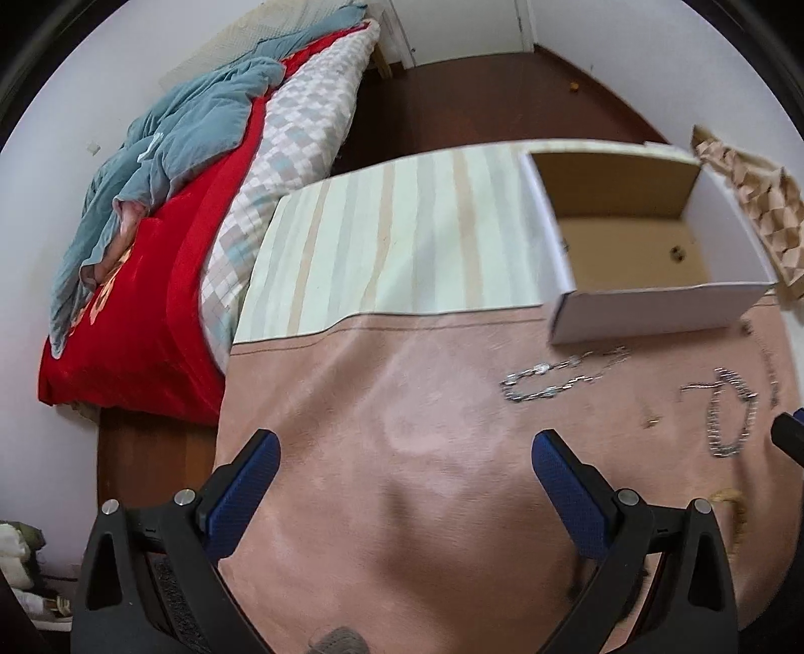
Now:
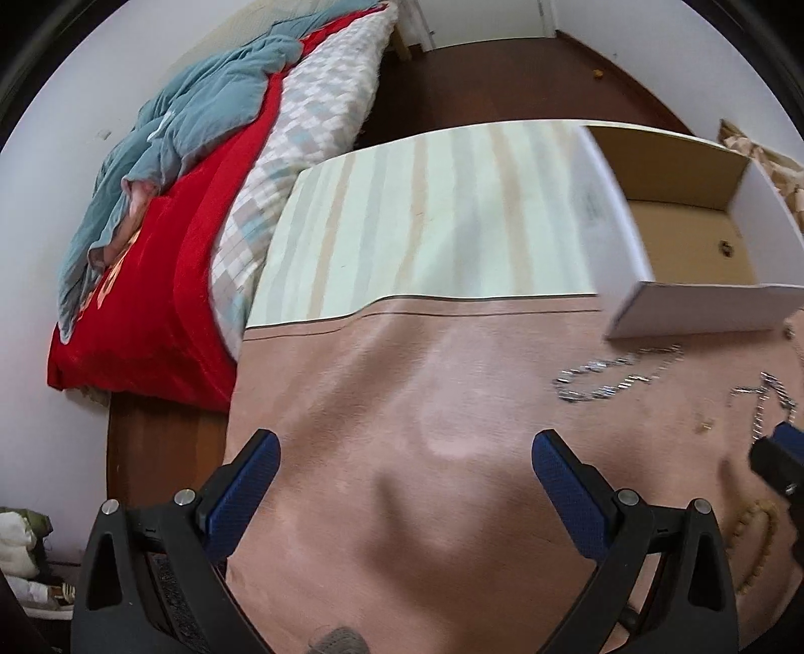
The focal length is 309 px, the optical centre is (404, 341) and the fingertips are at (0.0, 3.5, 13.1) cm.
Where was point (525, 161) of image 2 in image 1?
[482, 186]
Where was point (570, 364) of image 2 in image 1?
[516, 369]
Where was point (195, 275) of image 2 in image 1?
[186, 295]
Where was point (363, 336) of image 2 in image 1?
[334, 349]
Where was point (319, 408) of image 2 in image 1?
[297, 413]
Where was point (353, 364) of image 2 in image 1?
[325, 374]
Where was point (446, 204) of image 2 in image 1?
[408, 230]
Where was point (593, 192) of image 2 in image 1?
[533, 213]
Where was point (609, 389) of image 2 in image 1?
[553, 389]
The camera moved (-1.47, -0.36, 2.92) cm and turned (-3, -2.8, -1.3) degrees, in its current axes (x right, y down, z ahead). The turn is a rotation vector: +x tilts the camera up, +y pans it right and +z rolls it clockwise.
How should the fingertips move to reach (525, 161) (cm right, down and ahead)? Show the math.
In image 1: (482, 186)
Lens distortion: too large to triangulate
Depth ≈ 22.3 cm
Right of the camera ≈ 10.7 cm
Down from the camera ≈ -15.9 cm
From the fingertips = (right, down, depth) − fingertips = (10.7, -15.9, 22.3) − (0.0, 3.5, 13.1) = (10.7, -19.4, 9.2) cm
Between the fingers? no
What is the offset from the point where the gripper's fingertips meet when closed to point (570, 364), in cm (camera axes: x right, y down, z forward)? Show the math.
In image 1: (516, 369)
Lens distortion: too large to triangulate
Depth ≈ 16.4 cm
Right of the camera ≈ 9.8 cm
Down from the camera ≈ 1.4 cm
From the fingertips = (right, down, depth) − fingertips = (9.8, 1.4, 16.4) − (0.0, 3.5, 13.1) = (9.8, -2.1, 3.3) cm
Between the fingers? no
